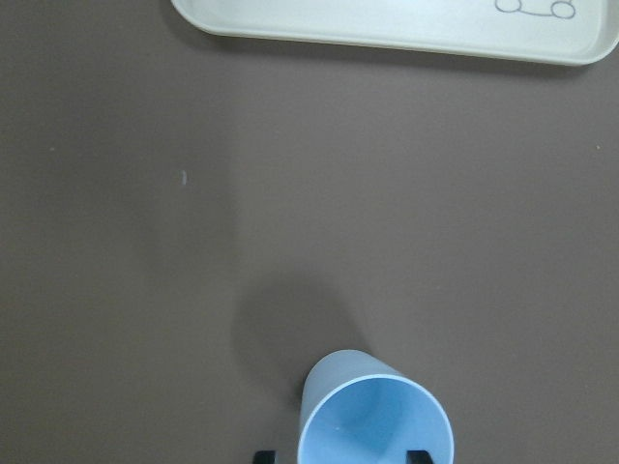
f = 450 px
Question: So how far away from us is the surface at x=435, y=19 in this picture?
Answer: approximately 0.299 meters

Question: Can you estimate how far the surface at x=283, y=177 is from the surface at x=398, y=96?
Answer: approximately 0.095 meters

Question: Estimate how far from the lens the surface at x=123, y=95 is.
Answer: approximately 0.281 meters

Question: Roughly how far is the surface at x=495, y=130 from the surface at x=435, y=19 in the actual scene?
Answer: approximately 0.084 meters

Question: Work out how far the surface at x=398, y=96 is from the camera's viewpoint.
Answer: approximately 0.302 meters

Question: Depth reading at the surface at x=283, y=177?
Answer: approximately 0.294 meters

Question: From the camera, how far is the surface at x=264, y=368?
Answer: approximately 0.294 meters

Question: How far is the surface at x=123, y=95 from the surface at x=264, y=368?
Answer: approximately 0.196 meters

